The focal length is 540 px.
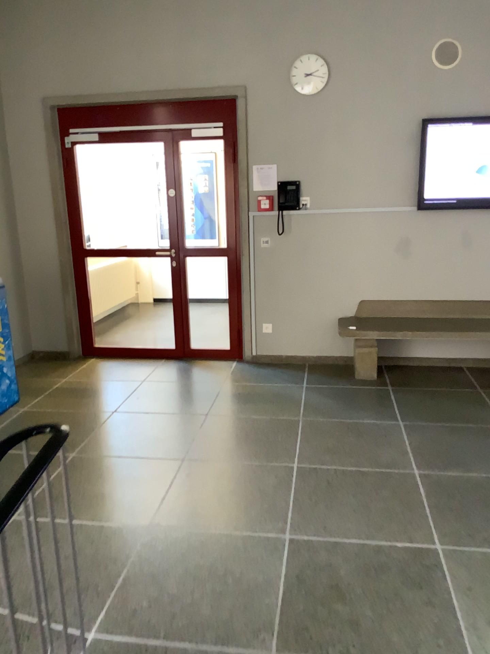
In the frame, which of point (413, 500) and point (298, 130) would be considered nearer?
point (413, 500)

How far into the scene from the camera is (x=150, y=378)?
15.5ft

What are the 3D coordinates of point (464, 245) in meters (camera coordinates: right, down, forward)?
(1.91, -0.64, 4.64)

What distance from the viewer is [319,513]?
2.73m

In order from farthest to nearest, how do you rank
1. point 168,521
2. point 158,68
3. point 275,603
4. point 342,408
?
point 158,68, point 342,408, point 168,521, point 275,603

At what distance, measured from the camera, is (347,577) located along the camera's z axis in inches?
89.4

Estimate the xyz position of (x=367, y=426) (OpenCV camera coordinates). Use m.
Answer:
(0.85, 0.73, 3.69)

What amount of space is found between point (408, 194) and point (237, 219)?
59.4 inches

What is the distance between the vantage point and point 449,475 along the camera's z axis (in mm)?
3043

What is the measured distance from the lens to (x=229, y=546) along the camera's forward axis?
249 cm

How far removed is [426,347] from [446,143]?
5.60ft

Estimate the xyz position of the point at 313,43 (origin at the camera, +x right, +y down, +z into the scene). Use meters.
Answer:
(0.59, -2.31, 4.49)

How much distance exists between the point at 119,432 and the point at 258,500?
4.16ft

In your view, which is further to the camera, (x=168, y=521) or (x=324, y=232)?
(x=324, y=232)

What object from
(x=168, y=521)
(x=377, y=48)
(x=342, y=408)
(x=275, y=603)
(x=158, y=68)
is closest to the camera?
(x=275, y=603)

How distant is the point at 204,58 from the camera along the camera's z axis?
465 centimetres

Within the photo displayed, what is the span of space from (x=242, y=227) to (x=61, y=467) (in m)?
2.74

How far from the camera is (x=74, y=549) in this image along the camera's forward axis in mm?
2473

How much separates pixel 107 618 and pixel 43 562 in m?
0.41

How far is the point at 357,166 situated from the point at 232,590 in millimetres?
3599

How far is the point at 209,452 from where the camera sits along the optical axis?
339cm

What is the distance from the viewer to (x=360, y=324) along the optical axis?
4.77 metres

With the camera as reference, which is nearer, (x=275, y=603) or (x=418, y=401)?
(x=275, y=603)
